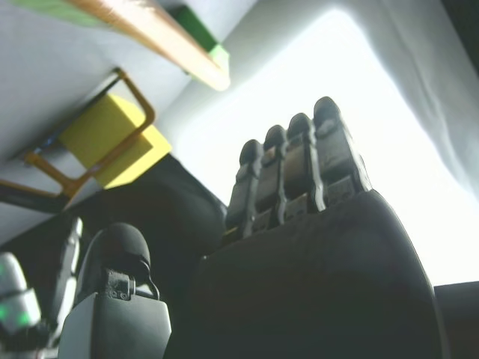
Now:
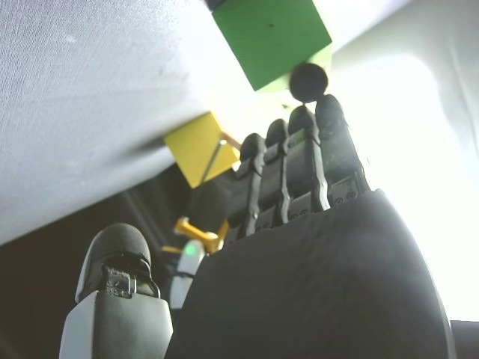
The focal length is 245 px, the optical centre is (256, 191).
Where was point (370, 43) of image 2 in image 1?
out of view
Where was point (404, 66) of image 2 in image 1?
[332, 18]
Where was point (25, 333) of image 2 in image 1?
out of view
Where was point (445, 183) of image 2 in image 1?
[398, 142]
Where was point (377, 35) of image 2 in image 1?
out of view
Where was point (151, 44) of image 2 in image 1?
out of view
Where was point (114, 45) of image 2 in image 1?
out of view
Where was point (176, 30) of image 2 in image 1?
out of view
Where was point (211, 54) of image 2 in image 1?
out of view
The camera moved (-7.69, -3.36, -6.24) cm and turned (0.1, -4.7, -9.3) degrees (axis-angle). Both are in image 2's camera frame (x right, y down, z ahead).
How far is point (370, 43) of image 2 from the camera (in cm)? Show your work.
In image 1: out of view, so can't triangulate
Depth by eye ≈ 51.2 cm
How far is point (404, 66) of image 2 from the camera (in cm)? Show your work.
In image 1: (332, 18)
Lens distortion: small
With the camera's turn undone = (332, 18) rotated by (-0.1, 4.7, 9.3) degrees = (383, 29)
Disparity in y = 29 - 66 = -37 px
Pixels from centre = 29 - 191 = -162 px
Depth = (focal length * move down - pixels from centre * move ahead) / disparity = (245 * (-3.36) - (-162) * (-6.24)) / (-37) = (-823.2 - 1010.88) / (-37) = -1834.08 / (-37) = 49.6 cm
